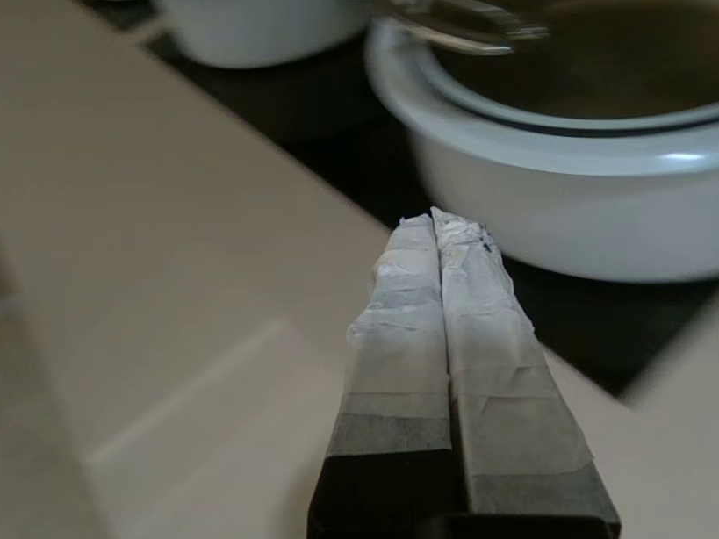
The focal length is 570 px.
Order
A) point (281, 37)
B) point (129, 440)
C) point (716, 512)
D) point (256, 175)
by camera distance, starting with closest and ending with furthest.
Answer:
point (716, 512)
point (129, 440)
point (256, 175)
point (281, 37)

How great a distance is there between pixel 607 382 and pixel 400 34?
0.267m

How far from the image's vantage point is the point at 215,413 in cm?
38.0

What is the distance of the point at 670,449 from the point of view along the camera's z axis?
0.953ft

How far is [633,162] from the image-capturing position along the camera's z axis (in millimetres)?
274

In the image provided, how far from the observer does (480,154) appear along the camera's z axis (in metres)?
0.315

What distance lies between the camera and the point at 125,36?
829 millimetres

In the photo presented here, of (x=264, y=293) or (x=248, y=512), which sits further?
(x=264, y=293)

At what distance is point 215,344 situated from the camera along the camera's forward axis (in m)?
0.418

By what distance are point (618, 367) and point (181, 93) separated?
0.574 metres

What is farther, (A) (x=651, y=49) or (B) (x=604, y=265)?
(A) (x=651, y=49)

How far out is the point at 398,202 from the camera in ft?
1.503

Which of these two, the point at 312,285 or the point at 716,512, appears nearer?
the point at 716,512

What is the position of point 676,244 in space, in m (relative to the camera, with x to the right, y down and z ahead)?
(0.183, -0.014, 0.314)

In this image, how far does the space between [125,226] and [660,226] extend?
0.457m

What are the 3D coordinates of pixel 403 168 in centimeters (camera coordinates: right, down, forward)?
(3.8, -8.6, 48.4)

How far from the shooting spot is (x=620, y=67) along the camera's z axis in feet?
1.521

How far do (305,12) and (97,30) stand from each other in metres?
0.435

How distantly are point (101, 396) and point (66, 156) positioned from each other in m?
0.359

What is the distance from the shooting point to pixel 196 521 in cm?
33.8

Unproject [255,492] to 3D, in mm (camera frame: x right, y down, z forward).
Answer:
(-61, 131, 338)

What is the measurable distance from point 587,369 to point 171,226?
1.236 feet

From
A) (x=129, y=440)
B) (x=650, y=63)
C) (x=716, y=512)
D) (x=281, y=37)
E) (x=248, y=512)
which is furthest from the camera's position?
(x=281, y=37)
